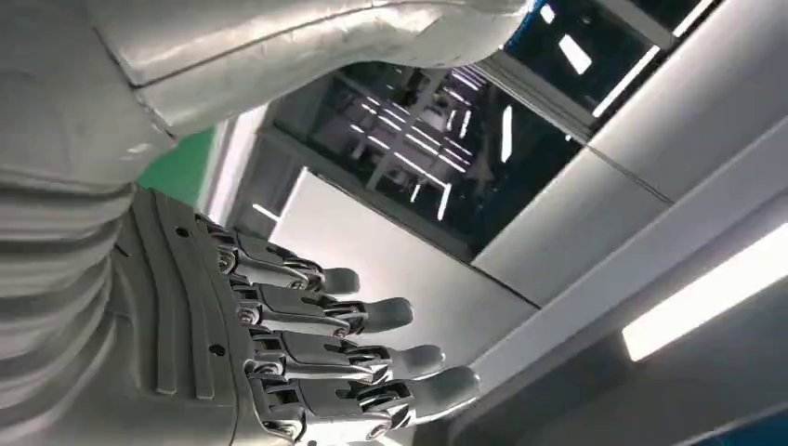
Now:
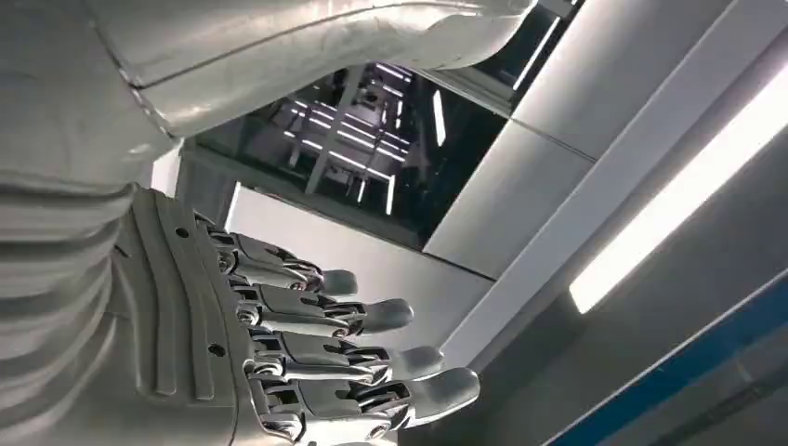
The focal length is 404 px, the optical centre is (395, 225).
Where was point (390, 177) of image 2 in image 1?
[446, 186]
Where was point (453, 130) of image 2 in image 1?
[520, 148]
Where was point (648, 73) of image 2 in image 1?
[749, 118]
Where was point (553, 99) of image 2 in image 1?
[636, 132]
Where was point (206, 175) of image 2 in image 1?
[276, 154]
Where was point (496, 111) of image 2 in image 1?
[573, 135]
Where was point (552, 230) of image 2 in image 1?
[610, 267]
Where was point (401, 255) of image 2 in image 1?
[448, 265]
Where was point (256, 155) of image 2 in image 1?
[324, 143]
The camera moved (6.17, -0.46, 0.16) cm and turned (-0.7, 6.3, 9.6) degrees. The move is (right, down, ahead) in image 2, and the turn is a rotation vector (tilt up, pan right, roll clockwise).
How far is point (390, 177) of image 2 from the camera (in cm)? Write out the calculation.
In image 1: (446, 186)
Lens distortion: small
Corrected for the turn = (446, 186) rotated by (0.7, -6.3, -9.6) degrees = (394, 177)
Parallax in x = 394 - 390 = 4 px, too small to triangulate
Estimated depth ~ 272.1 cm
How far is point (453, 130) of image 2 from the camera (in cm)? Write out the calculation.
In image 1: (520, 148)
Lens distortion: small
Corrected for the turn = (520, 148) rotated by (0.7, -6.3, -9.6) degrees = (459, 129)
Parallax in x = 459 - 453 = 6 px, too small to triangulate
Estimated depth ~ 251.4 cm
